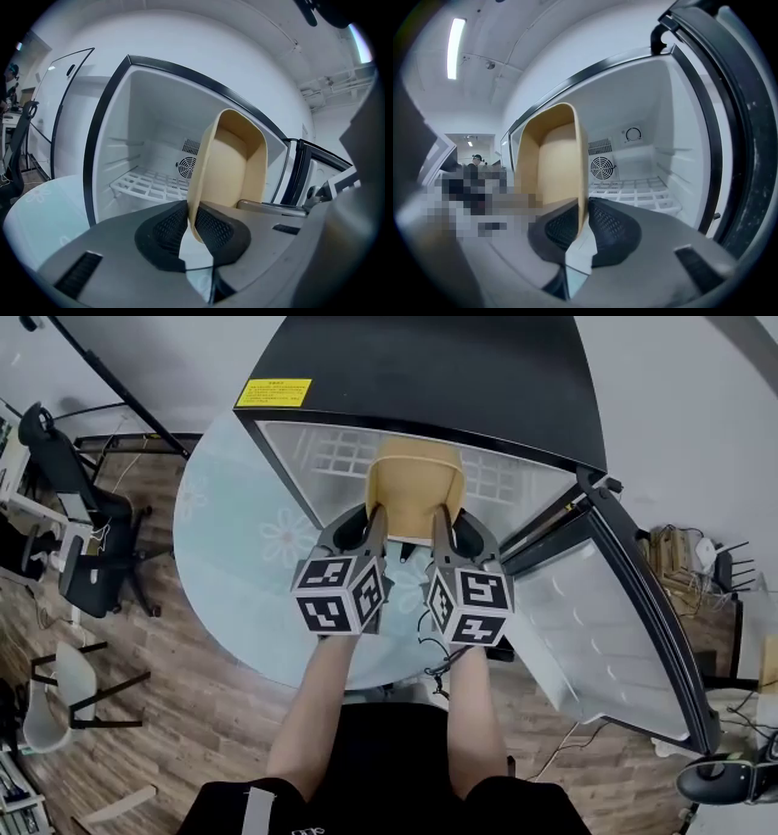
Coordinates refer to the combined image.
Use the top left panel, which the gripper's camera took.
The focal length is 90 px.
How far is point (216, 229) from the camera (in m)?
0.06
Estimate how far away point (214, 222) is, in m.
0.07
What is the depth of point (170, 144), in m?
0.31
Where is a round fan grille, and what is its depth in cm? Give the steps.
Pixel: (188, 165)
Opposite edges: (183, 176), (188, 156)
Size in pixels = √((188 − 183)² + (176 − 156)²) = 21 px
Real size ≈ 7.6 cm
Distance from the camera = focal length × real size / size in pixels = 90 × 7.6 / 21 = 32.6 cm
